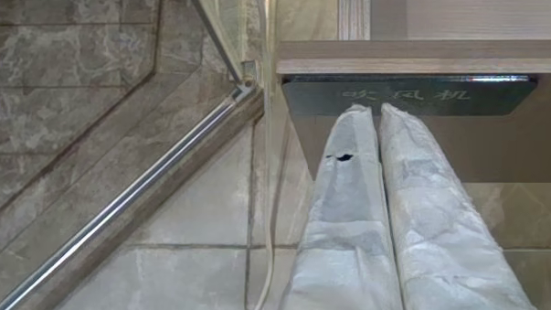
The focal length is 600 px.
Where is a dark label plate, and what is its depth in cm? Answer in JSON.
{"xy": [320, 93], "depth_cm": 21.0}
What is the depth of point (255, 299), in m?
0.577
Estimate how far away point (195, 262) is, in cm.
58.7
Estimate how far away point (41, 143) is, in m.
0.600
